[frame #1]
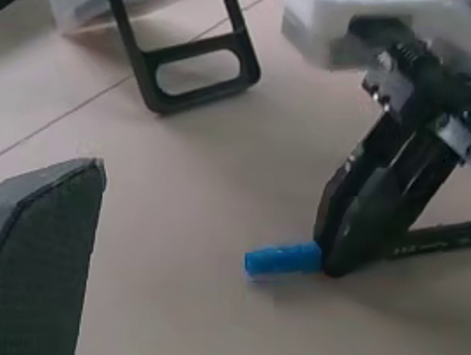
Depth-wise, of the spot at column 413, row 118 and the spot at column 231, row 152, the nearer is the spot at column 413, row 118.
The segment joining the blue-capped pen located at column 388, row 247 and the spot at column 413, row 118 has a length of 0.06 metres.
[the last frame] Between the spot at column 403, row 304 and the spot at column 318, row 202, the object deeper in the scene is the spot at column 318, row 202.
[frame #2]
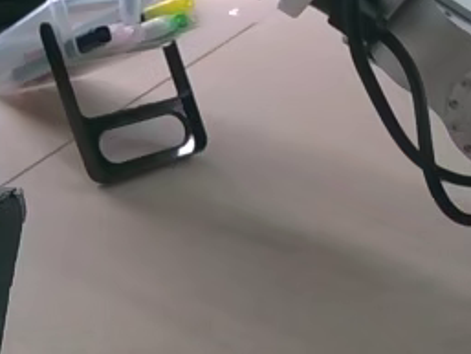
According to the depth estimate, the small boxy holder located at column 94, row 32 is 0.36 metres from the camera.
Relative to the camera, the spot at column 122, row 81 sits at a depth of 0.49 metres.
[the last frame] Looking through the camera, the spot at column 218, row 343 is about 0.29 metres away.
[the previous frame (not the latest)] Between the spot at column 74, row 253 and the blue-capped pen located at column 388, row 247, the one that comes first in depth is the spot at column 74, row 253.
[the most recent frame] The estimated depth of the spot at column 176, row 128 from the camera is 0.44 metres.
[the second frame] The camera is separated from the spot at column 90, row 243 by 0.34 metres.
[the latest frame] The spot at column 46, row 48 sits 0.38 metres from the camera.
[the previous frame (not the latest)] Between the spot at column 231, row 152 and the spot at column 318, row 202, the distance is 0.06 metres.
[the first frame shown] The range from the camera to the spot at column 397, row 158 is 0.27 metres.
